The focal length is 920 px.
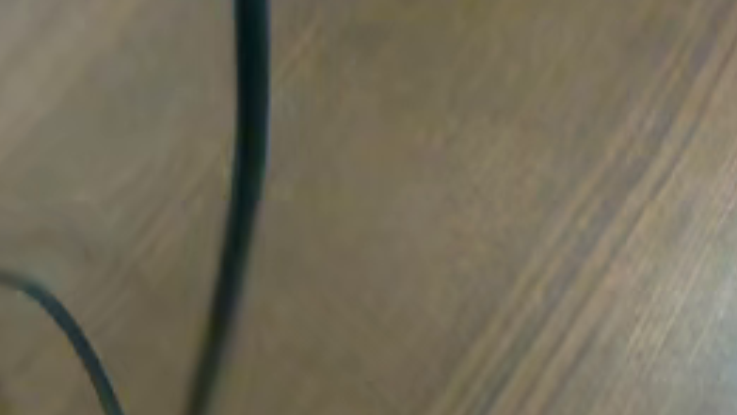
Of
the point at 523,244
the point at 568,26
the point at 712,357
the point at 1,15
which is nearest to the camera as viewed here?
the point at 712,357

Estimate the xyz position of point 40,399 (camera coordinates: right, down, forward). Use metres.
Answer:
(-0.134, 0.079, 0.360)

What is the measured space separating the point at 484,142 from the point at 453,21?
0.241 ft

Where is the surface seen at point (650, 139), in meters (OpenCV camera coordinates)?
(0.119, -0.028, 0.409)

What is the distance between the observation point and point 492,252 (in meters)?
0.384

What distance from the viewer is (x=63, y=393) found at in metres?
0.360

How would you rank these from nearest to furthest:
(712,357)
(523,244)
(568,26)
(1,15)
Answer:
(712,357) < (523,244) < (568,26) < (1,15)

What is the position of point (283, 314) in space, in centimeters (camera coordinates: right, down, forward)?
(-3.6, 4.4, 37.4)

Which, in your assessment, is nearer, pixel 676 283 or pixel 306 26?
pixel 676 283

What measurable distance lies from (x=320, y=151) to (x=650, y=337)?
159mm

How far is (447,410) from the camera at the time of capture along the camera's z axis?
0.348m

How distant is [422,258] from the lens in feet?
1.262

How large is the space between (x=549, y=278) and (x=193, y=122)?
0.178 metres

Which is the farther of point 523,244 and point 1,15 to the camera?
point 1,15

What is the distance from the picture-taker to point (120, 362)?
0.366 metres

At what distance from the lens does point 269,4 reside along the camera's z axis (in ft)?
1.527

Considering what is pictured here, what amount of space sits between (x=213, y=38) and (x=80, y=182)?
0.330 ft

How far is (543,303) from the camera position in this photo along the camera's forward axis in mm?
370

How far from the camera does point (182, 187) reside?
41.1cm

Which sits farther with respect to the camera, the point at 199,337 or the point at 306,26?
the point at 306,26

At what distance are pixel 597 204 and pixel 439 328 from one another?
0.087 metres

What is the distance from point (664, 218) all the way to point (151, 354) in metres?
0.217

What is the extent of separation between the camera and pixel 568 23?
1.469 feet
